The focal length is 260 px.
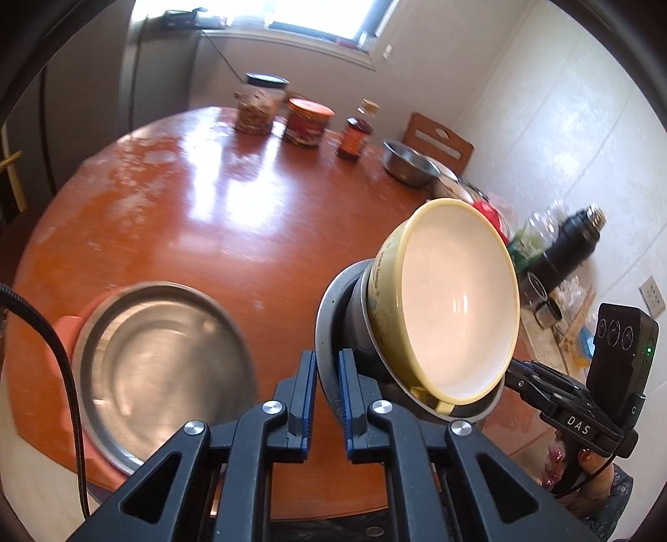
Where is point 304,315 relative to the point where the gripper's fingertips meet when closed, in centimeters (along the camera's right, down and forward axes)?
(-2.6, -0.9, 12.4)

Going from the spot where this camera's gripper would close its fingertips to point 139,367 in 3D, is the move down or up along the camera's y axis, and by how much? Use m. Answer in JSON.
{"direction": "down", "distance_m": 0.022}

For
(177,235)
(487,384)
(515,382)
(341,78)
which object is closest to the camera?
(487,384)

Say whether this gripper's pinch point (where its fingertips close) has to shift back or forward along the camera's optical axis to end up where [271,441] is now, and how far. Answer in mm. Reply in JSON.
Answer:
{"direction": "back", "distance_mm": 66}

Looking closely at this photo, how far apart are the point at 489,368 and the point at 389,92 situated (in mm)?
1474

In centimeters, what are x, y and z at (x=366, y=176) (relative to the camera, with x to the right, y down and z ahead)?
(7.7, -24.9, 51.7)

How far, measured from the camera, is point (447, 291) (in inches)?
5.38

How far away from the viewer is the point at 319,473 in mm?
167

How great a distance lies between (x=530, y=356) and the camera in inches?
14.41

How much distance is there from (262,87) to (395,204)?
38.2cm

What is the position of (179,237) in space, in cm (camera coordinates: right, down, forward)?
(-17.4, -6.1, 25.2)

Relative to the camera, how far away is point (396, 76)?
975 mm

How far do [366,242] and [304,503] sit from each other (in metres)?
0.332

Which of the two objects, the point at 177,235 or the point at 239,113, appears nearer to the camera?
the point at 177,235

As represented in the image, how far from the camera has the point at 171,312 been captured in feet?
0.530

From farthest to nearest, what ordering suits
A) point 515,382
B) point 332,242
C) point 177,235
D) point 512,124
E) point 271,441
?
point 512,124 > point 332,242 > point 177,235 > point 515,382 > point 271,441

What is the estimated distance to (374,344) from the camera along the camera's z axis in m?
0.111

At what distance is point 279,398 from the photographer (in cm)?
8.3

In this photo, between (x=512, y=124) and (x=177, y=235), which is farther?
(x=512, y=124)

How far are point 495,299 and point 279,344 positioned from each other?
0.182 metres

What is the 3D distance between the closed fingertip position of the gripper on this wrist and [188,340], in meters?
0.110

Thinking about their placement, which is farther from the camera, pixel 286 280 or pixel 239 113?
pixel 239 113

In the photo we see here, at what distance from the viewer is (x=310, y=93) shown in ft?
3.422

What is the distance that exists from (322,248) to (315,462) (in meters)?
0.245

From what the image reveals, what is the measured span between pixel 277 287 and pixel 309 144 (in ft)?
1.317

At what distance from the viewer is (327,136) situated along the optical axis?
0.616 metres

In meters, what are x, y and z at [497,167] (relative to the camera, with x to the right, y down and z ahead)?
(0.824, -0.608, 0.959)
